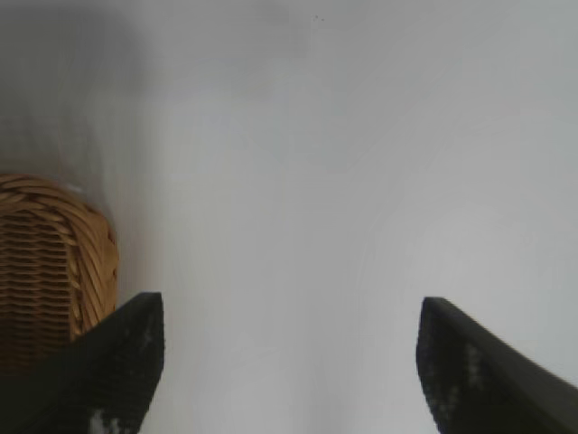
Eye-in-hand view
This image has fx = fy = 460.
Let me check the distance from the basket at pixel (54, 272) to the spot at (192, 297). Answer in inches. 3.5 in
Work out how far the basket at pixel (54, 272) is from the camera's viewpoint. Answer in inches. 11.9 in
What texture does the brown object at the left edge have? A woven, wicker-like texture
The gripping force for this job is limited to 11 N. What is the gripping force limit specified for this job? The gripping force limit is 11 N.
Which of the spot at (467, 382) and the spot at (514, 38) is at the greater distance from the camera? the spot at (514, 38)
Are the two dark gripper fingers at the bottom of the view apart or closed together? The two gripper fingers are apart.
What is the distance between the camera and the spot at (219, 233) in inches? 11.9 in
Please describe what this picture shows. The picture shows a mostly bare, pale grey surface with part of a brown wicker basket at the left edge and two dark gripper fingers at the bottom.
